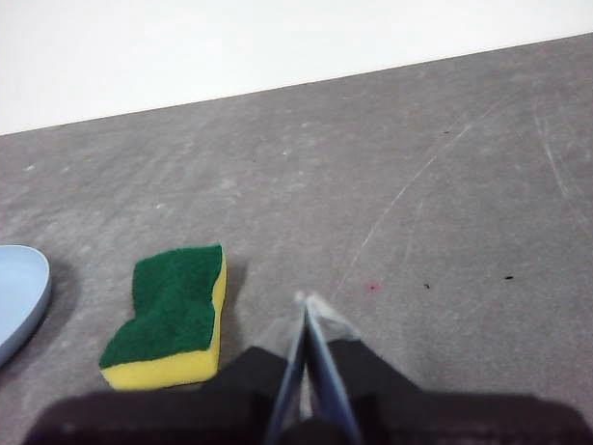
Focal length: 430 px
Along the viewing direction, how far away is the sponge at pixel (171,314) in mm? Roughly 274 mm from the viewpoint.
Could you figure out which of pixel (446,63) and the plate at pixel (14,296) is farther away? It would be pixel (446,63).
Depth reading at pixel (32,400) in mm? That's 285 mm.
